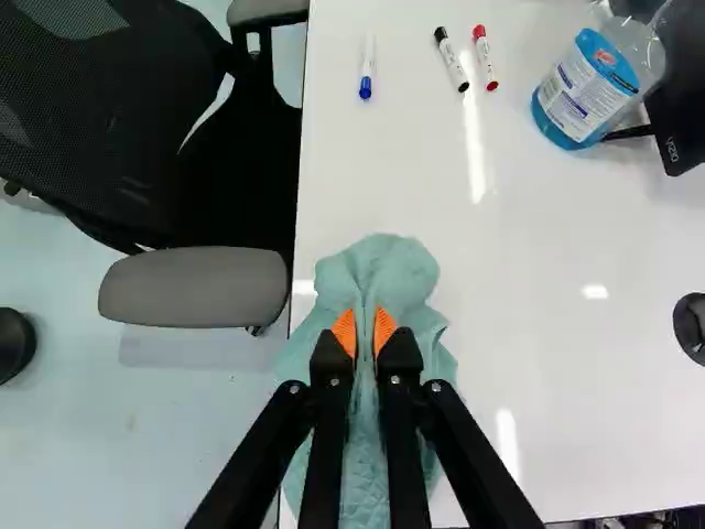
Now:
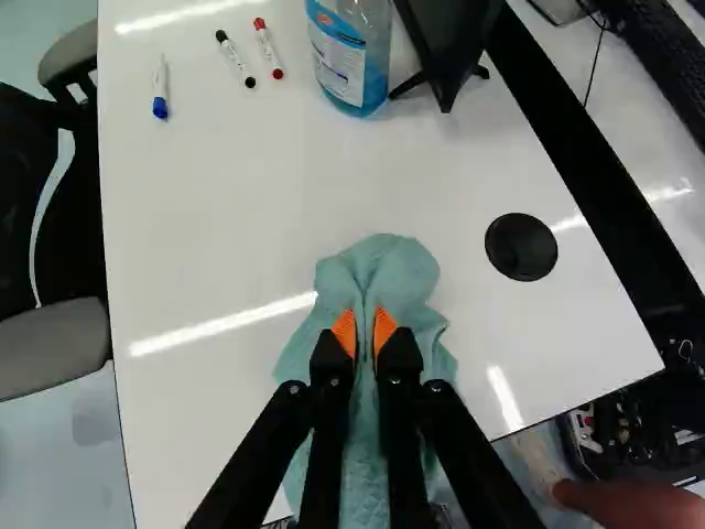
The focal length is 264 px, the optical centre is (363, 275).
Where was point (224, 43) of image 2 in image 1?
[443, 41]
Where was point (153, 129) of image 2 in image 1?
[353, 105]
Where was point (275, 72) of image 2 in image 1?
[492, 84]
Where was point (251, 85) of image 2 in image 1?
[462, 90]
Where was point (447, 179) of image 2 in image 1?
[646, 240]
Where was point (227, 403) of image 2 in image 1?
hidden
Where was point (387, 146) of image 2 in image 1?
[590, 187]
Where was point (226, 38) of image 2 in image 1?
[445, 36]
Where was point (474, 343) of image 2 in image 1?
[648, 416]
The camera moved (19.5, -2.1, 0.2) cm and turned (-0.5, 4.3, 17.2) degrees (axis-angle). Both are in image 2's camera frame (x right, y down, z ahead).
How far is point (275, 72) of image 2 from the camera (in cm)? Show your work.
In image 1: (492, 84)
Lens distortion: small
Without the rotation = (492, 84) rotated by (0.5, -4.3, -17.2) degrees = (409, 59)
Parallax in x = 409 − 275 = 134 px
Pixels from centre = 409 − 363 = 46 px
Depth = (focal length × move right − pixels from centre × move ahead) / parallax = (264 × 19.5 − 46 × 0.2) / 134 = (5148 − 9.2) / 134 = 5138.8 / 134 = 38.3 cm
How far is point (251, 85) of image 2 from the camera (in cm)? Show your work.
In image 1: (462, 90)
Lens distortion: small
Without the rotation = (462, 90) rotated by (0.5, -4.3, -17.2) degrees = (383, 72)
Parallax in x = 383 − 251 = 132 px
Pixels from centre = 383 − 363 = 20 px
Depth = (focal length × move right − pixels from centre × move ahead) / parallax = (264 × 19.5 − 20 × 0.2) / 132 = (5148 − 4) / 132 = 5144 / 132 = 39.0 cm
